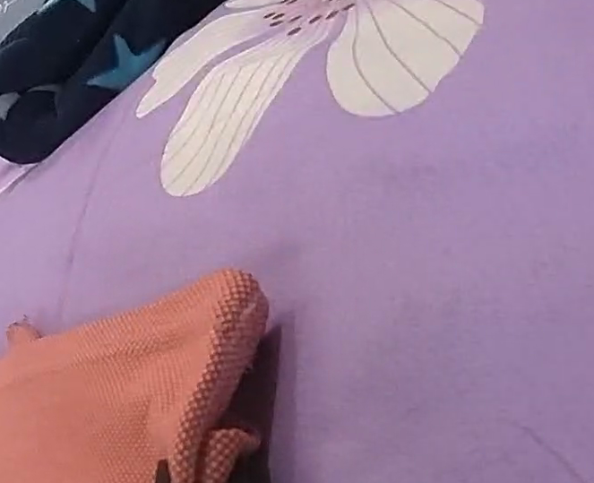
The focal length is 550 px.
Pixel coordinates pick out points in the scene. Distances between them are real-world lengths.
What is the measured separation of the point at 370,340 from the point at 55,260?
165mm

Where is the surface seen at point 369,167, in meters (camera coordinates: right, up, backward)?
(0.018, 0.019, -0.136)

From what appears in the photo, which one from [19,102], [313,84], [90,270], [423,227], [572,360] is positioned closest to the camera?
[572,360]

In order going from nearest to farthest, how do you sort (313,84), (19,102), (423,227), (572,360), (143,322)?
(572,360) < (423,227) < (143,322) < (313,84) < (19,102)

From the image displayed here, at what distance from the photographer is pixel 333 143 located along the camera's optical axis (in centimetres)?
14.9

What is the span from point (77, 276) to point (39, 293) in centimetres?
2.7

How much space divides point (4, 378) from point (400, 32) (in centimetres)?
18.8

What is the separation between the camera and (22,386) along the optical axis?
17.3cm

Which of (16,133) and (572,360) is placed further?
(16,133)

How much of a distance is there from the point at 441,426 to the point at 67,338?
130 mm

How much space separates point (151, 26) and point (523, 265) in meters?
0.307

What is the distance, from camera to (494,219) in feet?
0.356

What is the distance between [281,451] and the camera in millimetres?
103

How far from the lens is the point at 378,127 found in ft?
0.468

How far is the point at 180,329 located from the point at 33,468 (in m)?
0.069

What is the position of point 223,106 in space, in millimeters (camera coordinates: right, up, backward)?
(-26, 51, -203)

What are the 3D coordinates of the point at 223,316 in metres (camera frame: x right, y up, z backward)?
(-0.017, -0.017, -0.125)

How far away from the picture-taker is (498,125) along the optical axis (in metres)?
0.122

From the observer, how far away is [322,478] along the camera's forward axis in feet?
0.313

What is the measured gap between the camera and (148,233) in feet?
0.613

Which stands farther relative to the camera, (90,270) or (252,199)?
(90,270)

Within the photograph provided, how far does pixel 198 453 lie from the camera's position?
0.342 feet

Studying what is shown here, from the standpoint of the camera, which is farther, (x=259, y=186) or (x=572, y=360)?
(x=259, y=186)
